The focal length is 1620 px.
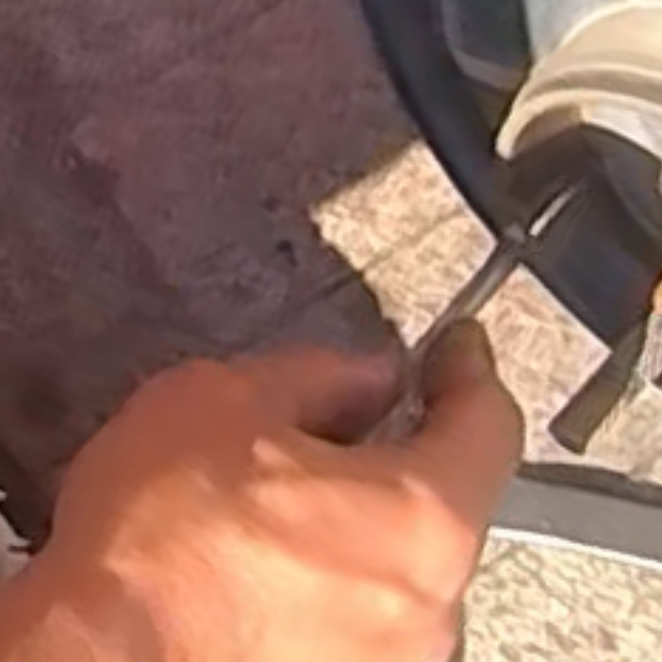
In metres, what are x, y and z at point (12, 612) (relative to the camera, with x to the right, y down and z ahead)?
(-0.054, 0.048, 0.271)

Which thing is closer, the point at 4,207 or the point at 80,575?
the point at 80,575

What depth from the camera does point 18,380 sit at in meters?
0.514

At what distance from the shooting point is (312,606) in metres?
0.298

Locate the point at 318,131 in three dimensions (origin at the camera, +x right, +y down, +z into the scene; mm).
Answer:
(-5, -67, 551)

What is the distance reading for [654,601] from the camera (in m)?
0.490

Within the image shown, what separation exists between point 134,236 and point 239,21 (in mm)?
89

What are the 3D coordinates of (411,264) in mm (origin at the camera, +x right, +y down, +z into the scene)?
(26, -22, 536)

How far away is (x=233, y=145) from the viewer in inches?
21.53

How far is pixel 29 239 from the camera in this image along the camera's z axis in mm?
536

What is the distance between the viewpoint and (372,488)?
0.306 m

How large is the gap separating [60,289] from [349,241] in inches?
3.78

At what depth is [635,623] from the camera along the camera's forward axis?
19.19 inches

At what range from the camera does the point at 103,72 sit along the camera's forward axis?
55.8 centimetres

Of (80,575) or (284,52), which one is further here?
(284,52)

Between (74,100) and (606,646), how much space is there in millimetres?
251

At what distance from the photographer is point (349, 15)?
0.569 metres

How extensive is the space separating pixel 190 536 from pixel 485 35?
0.186m

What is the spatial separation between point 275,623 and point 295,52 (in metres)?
0.306

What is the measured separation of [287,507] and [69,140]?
27.9cm
